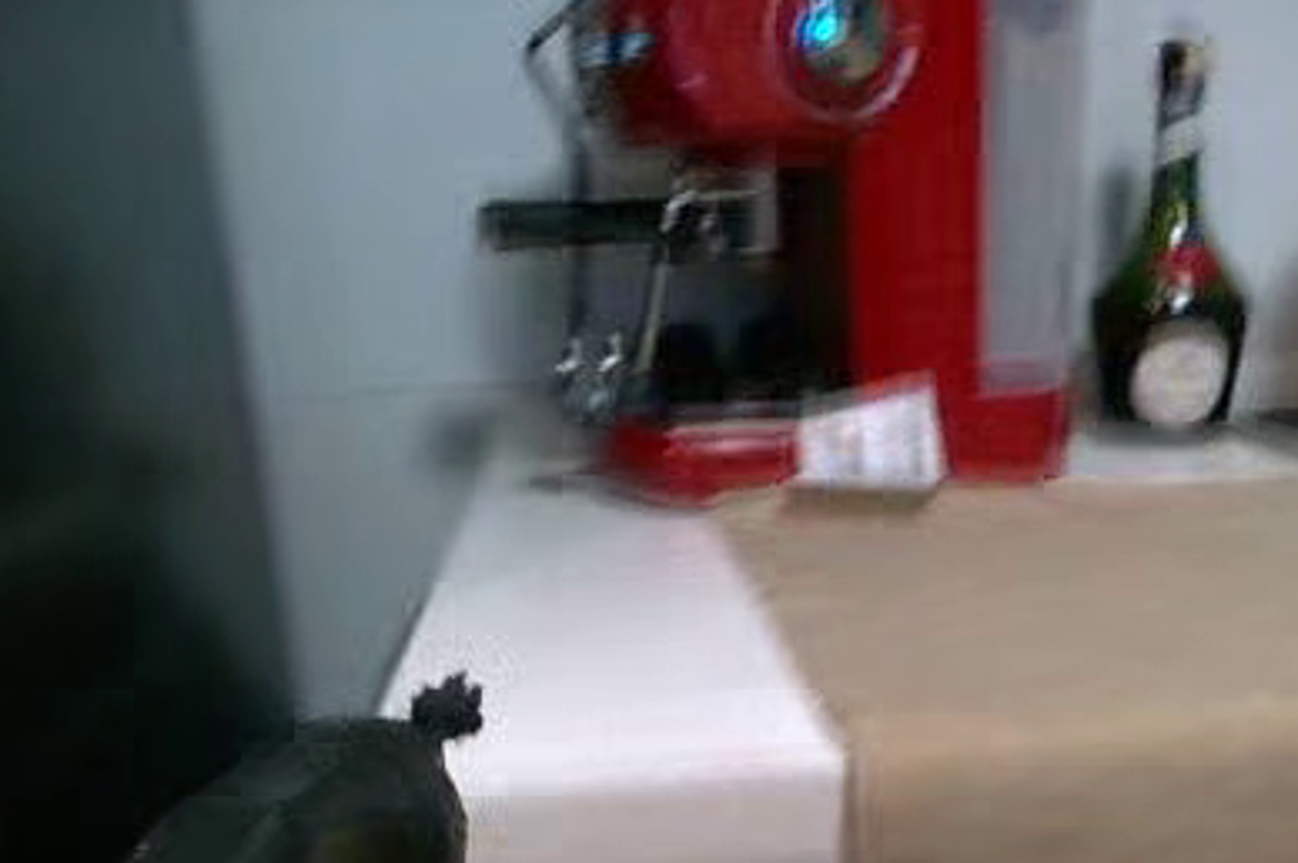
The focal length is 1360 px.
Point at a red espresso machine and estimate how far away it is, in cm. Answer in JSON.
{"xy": [861, 98], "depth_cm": 65.8}
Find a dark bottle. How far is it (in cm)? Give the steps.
Position in the image: (1165, 316)
Opposite edges: (1169, 41), (1169, 429)
Span in pixels = 429 − 41 = 388 px
Actual span ≈ 23.3 cm
Depth = focal length × actual span ÷ span in pixels = 1360 × 23.3 ÷ 388 = 81.7 cm
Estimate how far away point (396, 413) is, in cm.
88.1
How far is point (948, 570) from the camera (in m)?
0.562
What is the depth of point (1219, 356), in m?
0.835
